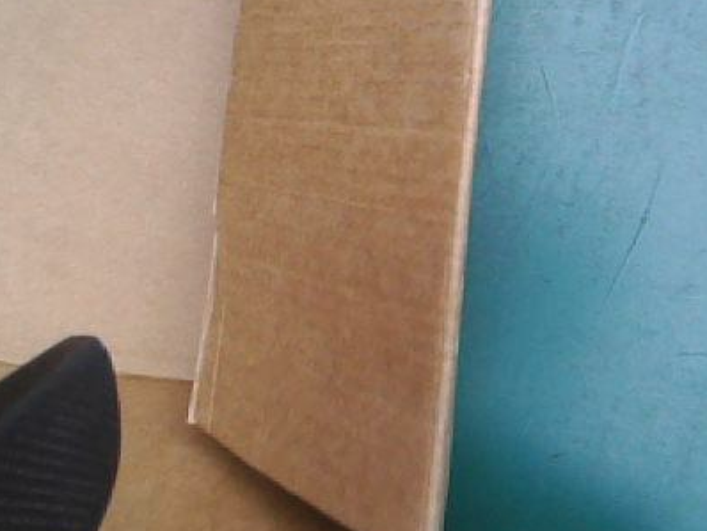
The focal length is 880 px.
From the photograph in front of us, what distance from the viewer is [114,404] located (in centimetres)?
12.5

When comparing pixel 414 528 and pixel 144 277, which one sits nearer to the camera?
pixel 414 528

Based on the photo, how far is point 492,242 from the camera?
0.29 meters

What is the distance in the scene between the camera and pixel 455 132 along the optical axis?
0.586 ft

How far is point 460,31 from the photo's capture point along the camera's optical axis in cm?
18.0

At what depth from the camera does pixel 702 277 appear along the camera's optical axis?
27.9 centimetres

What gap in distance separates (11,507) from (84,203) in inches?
8.68

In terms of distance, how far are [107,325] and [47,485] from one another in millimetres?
208

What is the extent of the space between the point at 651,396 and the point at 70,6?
0.772 ft

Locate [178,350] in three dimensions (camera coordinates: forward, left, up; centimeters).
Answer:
(30.7, 5.9, -2.8)

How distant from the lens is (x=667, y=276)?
28.1 centimetres

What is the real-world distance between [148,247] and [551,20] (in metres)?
0.16

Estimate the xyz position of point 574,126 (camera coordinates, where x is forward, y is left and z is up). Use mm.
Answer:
(282, -73, 45)

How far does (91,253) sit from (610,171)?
0.582ft

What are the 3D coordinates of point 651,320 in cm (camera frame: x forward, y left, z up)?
(28.3, -9.6, -1.8)

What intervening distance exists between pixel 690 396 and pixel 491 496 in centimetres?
7.2

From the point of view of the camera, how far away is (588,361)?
0.942ft

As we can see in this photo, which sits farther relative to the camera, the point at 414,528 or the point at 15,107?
the point at 15,107

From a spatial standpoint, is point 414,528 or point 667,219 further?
point 667,219

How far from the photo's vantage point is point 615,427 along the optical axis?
0.29 m

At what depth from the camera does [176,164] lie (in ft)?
0.99
